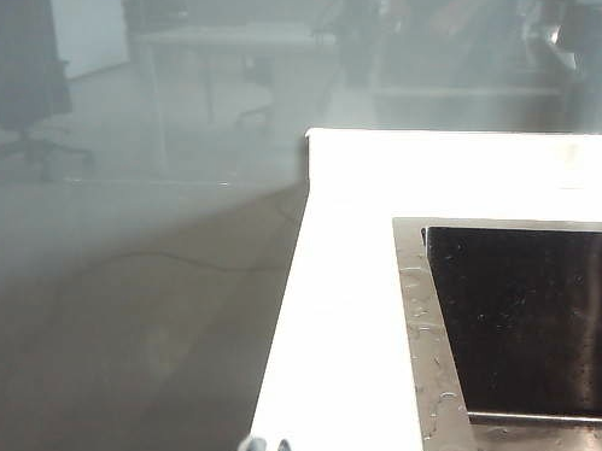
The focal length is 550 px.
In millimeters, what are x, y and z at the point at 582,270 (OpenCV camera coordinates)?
(253, 41, 485)

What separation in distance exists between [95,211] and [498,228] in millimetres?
476

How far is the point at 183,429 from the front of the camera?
813 millimetres

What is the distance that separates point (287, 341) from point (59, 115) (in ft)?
1.515

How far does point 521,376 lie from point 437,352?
0.912ft

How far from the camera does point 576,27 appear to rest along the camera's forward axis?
556 millimetres

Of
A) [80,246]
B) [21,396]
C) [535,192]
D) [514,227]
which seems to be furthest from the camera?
[21,396]

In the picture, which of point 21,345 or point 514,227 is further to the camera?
point 21,345

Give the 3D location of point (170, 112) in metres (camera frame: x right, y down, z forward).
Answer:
(-0.147, -0.128, 0.631)

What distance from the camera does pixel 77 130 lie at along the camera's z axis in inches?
25.58

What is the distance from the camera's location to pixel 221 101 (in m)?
0.621

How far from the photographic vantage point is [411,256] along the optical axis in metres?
0.424

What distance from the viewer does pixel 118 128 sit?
0.644m

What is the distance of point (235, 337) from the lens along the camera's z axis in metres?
0.741

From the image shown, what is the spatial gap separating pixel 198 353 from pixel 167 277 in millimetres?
121

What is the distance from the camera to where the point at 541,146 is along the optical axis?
58.5 centimetres

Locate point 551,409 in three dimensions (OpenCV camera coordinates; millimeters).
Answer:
(253, 185, 540)

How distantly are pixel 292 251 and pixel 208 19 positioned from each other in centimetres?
28.0

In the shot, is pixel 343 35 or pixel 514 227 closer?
pixel 514 227

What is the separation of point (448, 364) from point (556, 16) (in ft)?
1.409

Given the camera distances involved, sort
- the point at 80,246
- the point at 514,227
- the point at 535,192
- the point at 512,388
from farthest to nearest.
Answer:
1. the point at 80,246
2. the point at 535,192
3. the point at 512,388
4. the point at 514,227

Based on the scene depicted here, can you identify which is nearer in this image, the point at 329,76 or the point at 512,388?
the point at 512,388

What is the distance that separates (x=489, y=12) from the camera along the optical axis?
55.8 cm
